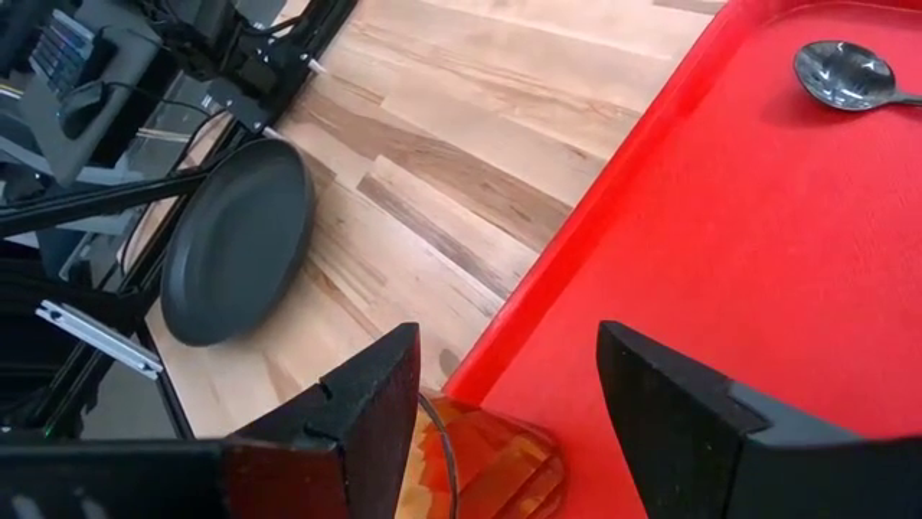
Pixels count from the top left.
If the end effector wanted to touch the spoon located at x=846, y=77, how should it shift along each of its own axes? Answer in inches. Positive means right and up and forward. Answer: 8.5, 2.4, 8.1
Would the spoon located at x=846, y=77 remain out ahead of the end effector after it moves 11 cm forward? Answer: yes
